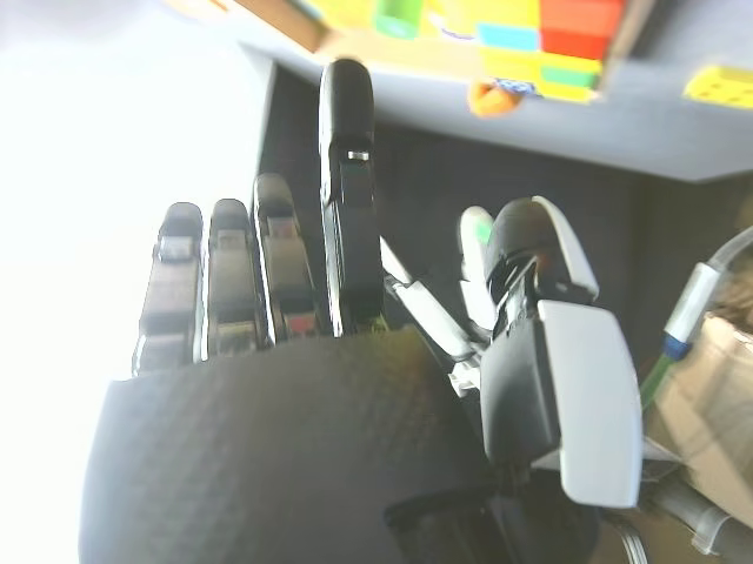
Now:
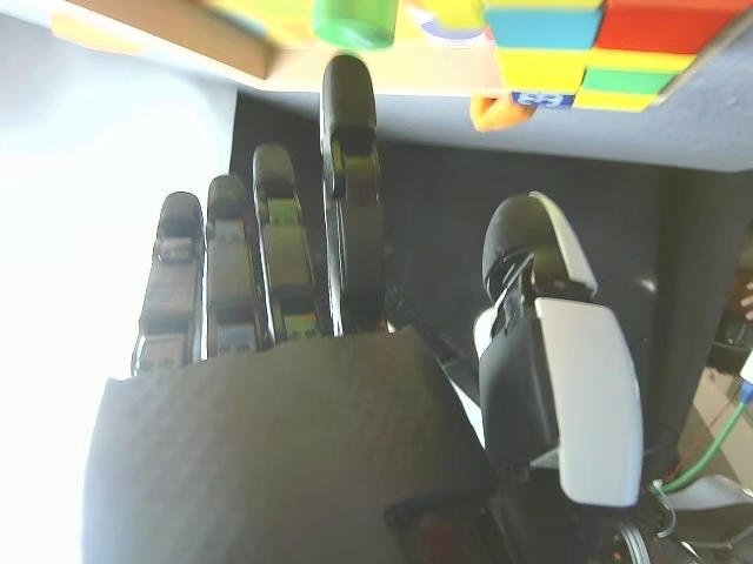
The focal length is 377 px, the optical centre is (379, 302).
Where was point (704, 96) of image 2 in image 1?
[646, 103]
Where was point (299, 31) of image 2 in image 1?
[347, 18]
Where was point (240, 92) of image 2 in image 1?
[279, 64]
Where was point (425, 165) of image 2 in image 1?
[427, 150]
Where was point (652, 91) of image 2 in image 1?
[585, 85]
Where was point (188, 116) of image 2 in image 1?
[231, 79]
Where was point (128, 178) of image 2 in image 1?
[177, 124]
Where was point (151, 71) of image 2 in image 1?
[206, 35]
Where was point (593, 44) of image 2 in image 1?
[539, 48]
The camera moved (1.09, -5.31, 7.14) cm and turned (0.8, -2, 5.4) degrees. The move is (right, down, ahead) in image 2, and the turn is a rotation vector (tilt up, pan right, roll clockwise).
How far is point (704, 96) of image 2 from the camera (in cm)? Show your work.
Match in image 1: (646, 103)
Lens distortion: too large to triangulate
Depth by eye ~ 22.6 cm
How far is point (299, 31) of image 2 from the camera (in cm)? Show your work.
Match in image 1: (347, 18)
Lens distortion: too large to triangulate
Depth by eye ~ 19.9 cm
